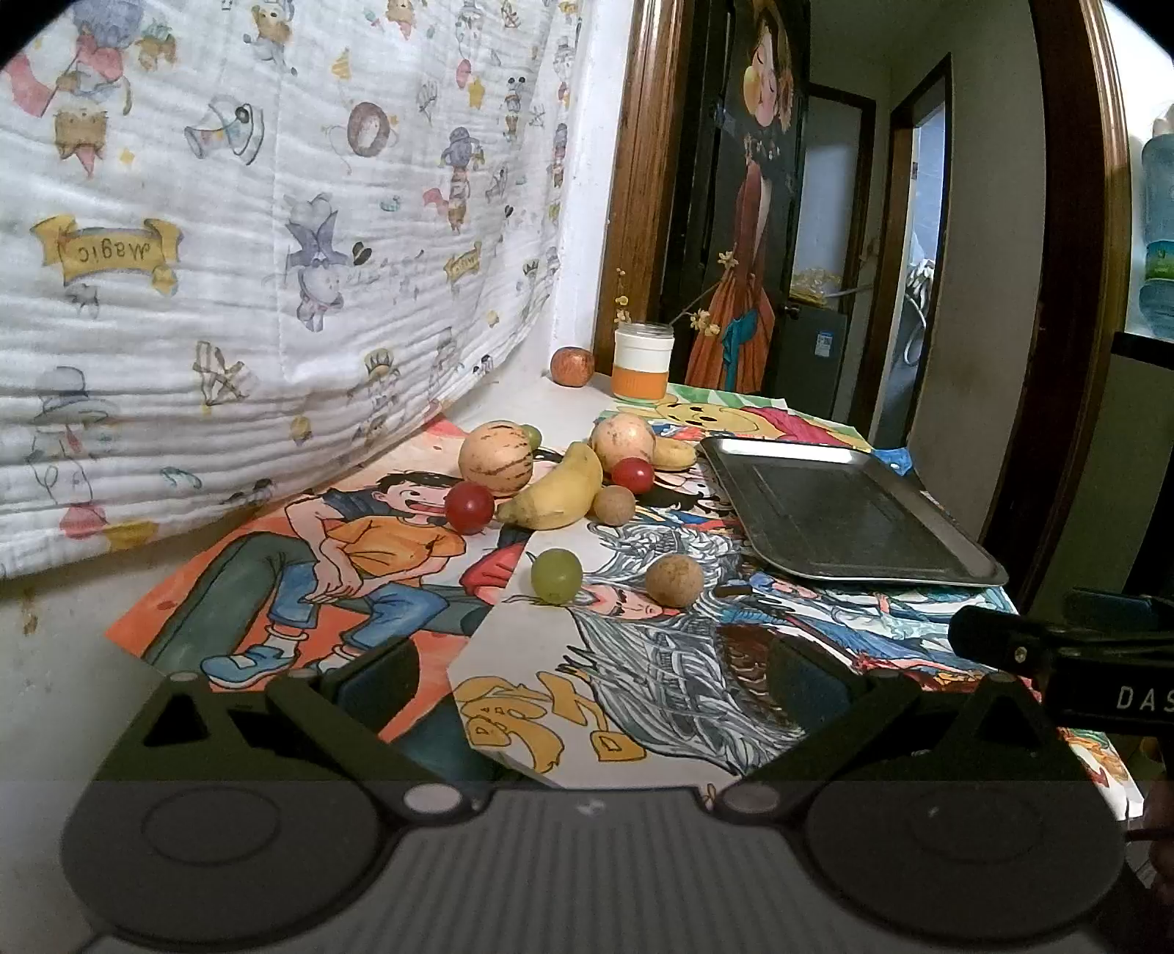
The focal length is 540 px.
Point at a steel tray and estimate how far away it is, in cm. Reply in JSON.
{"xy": [825, 514], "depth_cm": 42.7}
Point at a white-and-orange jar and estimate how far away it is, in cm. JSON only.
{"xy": [642, 359], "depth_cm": 72.6}
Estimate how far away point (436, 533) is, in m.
0.312
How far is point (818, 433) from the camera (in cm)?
72.3
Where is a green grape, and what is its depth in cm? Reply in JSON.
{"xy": [556, 574], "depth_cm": 26.0}
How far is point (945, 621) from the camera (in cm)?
28.9
